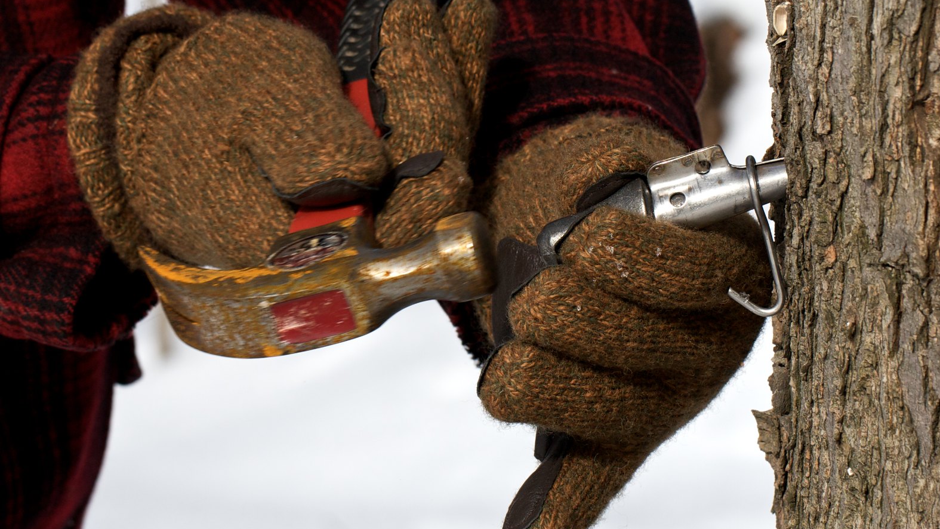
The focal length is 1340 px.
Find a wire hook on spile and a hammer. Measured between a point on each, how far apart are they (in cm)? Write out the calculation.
Wire hook on spile: at (767, 246), depth ≈ 47.0 cm
Hammer: at (339, 240), depth ≈ 49.3 cm
Offset in the image plane ≈ 15.5 cm
Depth offset = 49.3 − 47.0 = 2.3 cm
Distance = √(offset in the image plane² + depth offset²) = √(15.5² + 2.3²) = 15.7 cm
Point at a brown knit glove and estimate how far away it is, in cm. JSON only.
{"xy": [607, 326], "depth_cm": 46.6}
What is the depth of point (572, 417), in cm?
48.9
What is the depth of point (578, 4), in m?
0.671
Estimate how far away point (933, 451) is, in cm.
43.3
